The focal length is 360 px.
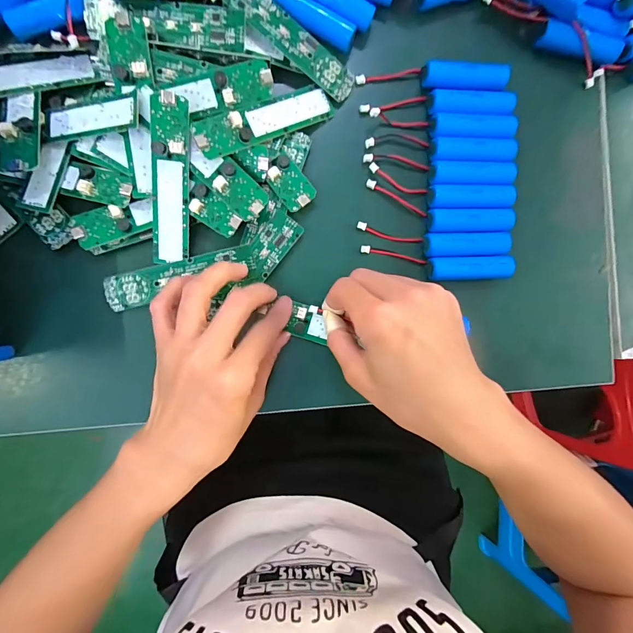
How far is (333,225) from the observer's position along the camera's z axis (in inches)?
11.44

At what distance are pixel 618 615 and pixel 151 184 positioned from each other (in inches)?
17.53

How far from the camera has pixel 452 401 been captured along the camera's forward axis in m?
0.209

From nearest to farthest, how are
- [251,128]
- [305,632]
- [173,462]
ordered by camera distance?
[305,632] → [173,462] → [251,128]

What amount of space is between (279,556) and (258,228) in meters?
0.258

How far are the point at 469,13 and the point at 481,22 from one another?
1.3 centimetres

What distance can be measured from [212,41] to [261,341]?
0.216m

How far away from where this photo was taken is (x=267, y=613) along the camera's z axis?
213 mm

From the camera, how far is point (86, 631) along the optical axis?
0.268 metres

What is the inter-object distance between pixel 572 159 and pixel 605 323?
0.147 metres

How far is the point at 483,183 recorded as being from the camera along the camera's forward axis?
28.3cm

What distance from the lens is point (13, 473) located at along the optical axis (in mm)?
996

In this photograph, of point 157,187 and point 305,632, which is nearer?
point 305,632

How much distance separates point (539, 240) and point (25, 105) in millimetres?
421

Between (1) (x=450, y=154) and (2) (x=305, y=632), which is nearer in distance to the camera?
(2) (x=305, y=632)

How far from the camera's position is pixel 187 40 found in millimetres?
254

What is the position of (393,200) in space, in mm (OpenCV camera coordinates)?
(64, -96, 295)

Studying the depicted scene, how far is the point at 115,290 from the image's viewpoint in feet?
0.896

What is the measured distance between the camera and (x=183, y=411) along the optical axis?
231 mm

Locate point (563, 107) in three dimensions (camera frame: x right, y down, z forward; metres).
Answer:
(0.217, -0.183, 0.312)

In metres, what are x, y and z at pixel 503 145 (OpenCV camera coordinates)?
(0.149, -0.136, 0.284)

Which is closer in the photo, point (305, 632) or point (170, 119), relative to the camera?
point (305, 632)

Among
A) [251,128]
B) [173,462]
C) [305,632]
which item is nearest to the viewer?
[305,632]
